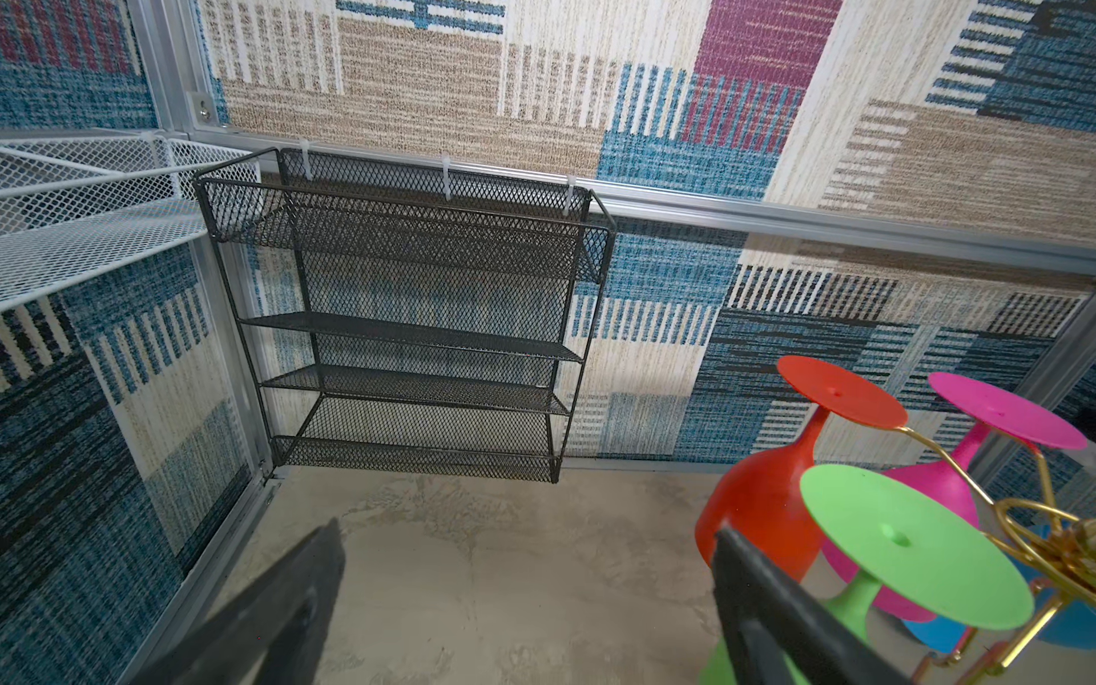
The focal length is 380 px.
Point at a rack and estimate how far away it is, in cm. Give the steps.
Location: (447, 391)
Edges: (230, 303), (567, 324)
Apparent size = sqrt((567 - 230)^2 + (324 - 303)^2) = 338 px
Physical size ≈ 41.8 cm
Distance from the camera = focal length * physical size / apparent size = 380 * 41.8 / 338 = 47.0 cm
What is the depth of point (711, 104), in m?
0.42
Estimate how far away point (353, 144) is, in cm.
41.8
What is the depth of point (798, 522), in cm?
28.0
